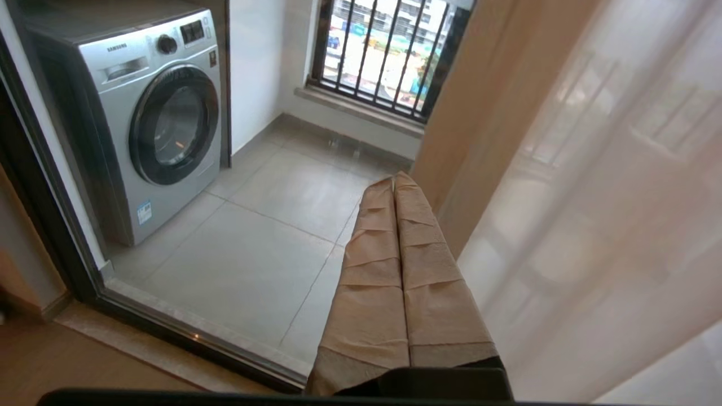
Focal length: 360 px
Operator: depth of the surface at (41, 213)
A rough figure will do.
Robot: Approximately 38 in
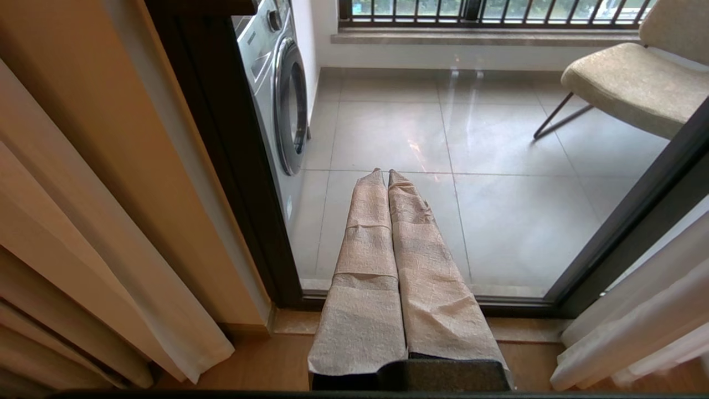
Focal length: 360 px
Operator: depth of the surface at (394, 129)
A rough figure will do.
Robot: Approximately 75 in
